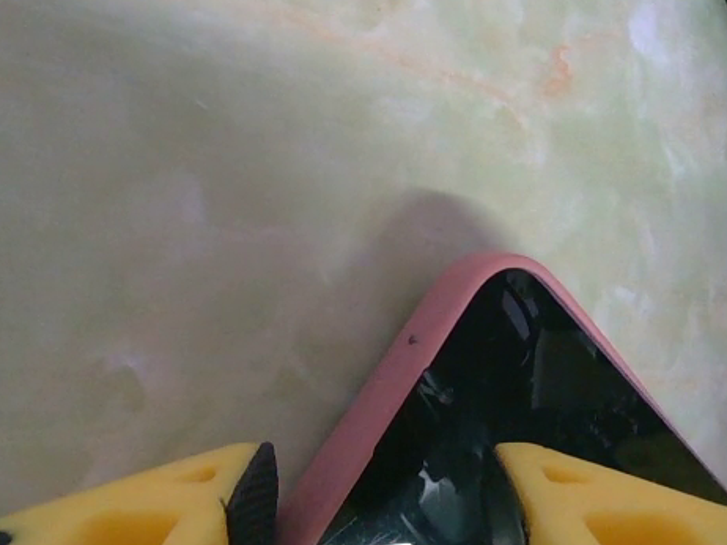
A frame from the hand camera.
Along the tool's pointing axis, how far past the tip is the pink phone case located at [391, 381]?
1.0cm
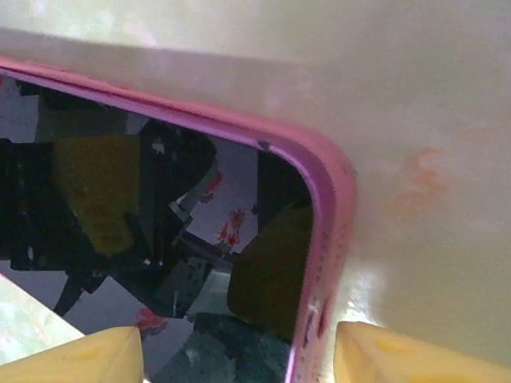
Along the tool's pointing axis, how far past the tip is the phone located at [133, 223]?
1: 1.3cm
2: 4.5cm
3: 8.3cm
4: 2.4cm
4
